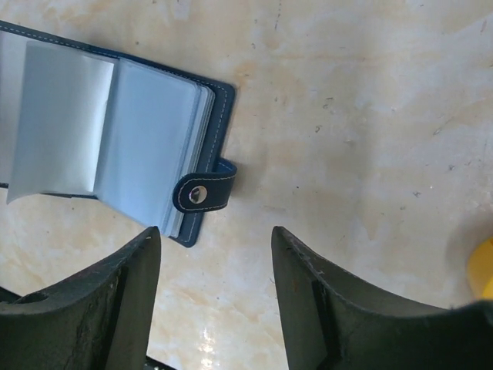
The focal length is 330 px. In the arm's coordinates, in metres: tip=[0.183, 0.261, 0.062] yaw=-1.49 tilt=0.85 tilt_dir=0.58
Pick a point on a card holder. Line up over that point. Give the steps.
Card holder: at (203, 189)
Where the gripper would land: (258, 212)
Offset right in the picture: about -0.015 m
Offset up in the picture: about 0.017 m
Picture right, in the arm's axes = (cos(yaw), sin(yaw)) = (cos(-1.49), sin(-1.49)) = (0.081, -0.997)
Picture up, in the arm's axes = (-sin(yaw), cos(yaw)) = (0.997, 0.081)
Move = offset right * picture right + offset up * picture up = -0.015 * (0.081, -0.997) + 0.017 * (0.997, 0.081) = (0.016, 0.016) m
Goal = tip + move = (0.183, 0.261) + (0.016, 0.016) = (0.199, 0.277) m
Distance to move = sqrt(0.016^2 + 0.016^2) = 0.023 m
Lined up to begin with (within 0.02 m)? 0.023 >= 0.02, so no
